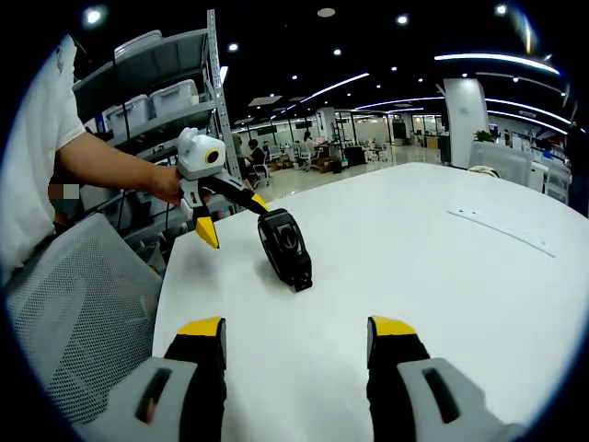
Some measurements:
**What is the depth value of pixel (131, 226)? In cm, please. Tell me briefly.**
94.5cm from the camera.

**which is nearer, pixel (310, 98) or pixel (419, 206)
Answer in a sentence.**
It looks like pixel (419, 206) is nearer.

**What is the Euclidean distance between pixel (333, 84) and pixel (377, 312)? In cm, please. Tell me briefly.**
Around 572.7cm, point to point.

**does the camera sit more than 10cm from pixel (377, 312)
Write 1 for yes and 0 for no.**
1

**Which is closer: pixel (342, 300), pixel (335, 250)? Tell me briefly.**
Closer: pixel (342, 300)

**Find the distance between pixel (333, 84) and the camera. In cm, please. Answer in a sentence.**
It's 418.6cm away.

